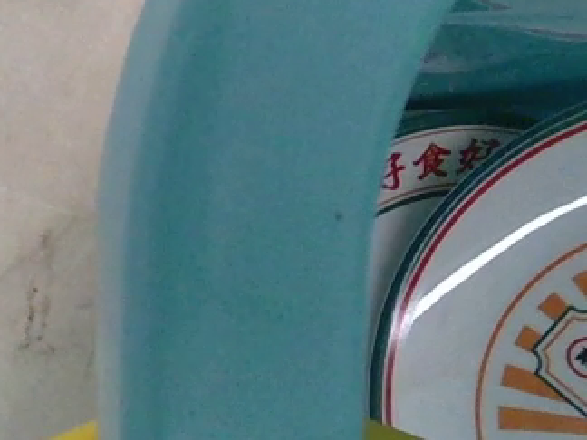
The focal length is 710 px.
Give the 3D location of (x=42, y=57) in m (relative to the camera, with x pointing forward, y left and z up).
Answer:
(0.259, 0.096, 0.062)

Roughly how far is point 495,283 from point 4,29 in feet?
0.639

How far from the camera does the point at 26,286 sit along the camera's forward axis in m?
0.243

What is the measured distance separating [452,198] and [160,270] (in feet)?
0.524

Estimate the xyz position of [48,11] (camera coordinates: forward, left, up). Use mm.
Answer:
(263, 95, 81)

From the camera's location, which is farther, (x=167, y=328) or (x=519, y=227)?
(x=519, y=227)

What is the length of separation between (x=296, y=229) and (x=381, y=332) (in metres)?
0.154

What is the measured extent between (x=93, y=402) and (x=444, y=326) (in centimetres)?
12.1

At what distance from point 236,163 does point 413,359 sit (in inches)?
6.33

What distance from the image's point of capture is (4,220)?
24.4 cm

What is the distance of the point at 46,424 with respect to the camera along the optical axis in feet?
0.778

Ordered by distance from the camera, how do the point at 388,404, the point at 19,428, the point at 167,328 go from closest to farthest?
the point at 167,328
the point at 388,404
the point at 19,428

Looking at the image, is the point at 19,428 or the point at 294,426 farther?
the point at 19,428

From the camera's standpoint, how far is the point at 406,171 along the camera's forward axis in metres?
0.218

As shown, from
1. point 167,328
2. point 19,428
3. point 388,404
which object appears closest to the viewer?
point 167,328

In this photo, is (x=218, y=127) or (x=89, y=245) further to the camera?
(x=89, y=245)

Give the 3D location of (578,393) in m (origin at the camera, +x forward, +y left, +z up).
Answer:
(0.210, -0.079, -0.048)

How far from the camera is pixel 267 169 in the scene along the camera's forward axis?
0.057 m

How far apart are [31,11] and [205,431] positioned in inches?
9.68

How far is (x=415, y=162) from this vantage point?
219mm

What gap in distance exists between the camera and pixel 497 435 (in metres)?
0.210

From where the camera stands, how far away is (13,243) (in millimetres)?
244

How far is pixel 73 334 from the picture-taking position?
24.5cm
